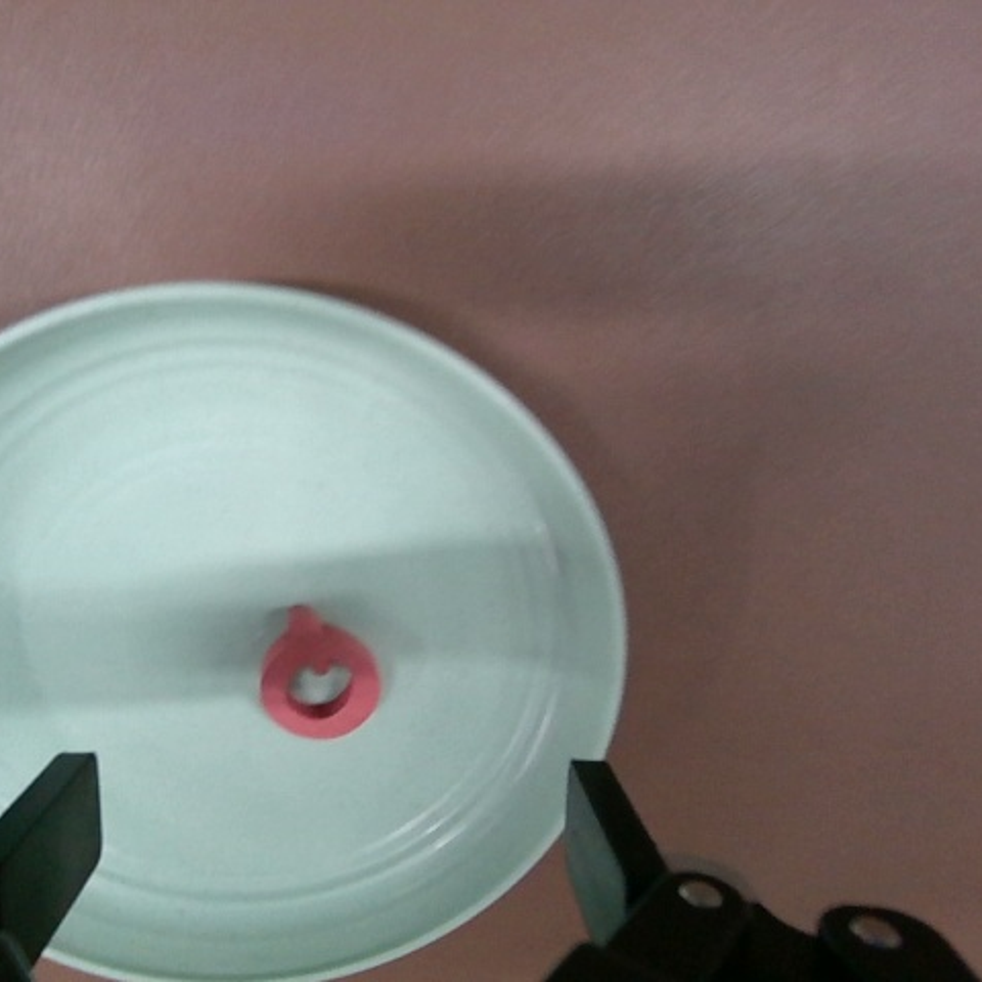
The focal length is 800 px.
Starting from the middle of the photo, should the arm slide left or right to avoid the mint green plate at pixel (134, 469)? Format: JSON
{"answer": "right"}

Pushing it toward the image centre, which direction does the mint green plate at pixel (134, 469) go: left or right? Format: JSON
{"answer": "right"}

